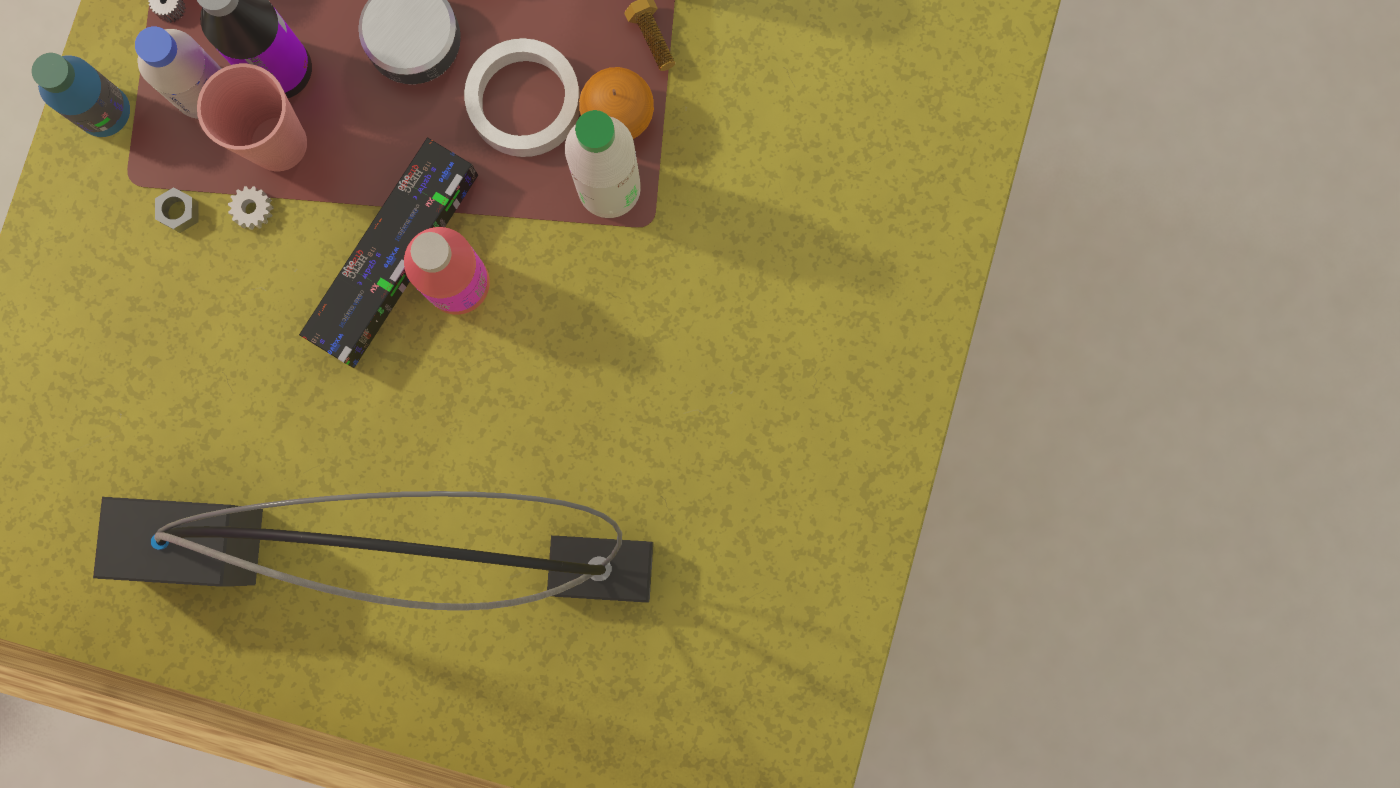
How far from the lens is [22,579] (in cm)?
125.7

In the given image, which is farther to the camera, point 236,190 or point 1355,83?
point 1355,83

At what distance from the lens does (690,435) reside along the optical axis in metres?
1.270

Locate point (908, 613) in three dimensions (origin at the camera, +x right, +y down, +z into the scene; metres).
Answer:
(0.283, 0.298, 1.991)

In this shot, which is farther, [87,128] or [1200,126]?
[1200,126]

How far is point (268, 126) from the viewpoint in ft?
4.258

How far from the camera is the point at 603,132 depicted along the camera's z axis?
1123 millimetres

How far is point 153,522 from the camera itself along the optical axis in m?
1.172

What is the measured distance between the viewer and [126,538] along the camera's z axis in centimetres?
117.0

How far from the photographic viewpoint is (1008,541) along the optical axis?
2.002 m

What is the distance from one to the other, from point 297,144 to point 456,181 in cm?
14.3

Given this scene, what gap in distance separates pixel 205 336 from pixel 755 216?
0.493 m

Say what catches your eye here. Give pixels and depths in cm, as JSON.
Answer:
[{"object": "bolt", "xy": [650, 31], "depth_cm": 129.1}, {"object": "cup", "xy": [250, 116], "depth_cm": 127.7}]

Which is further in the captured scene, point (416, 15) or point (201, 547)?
point (416, 15)

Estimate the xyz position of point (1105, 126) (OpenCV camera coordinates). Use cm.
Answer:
(57.3, -37.8, 207.0)

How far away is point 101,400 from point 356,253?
261mm

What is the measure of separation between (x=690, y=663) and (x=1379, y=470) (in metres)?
1.219

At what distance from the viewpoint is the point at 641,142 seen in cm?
129.9
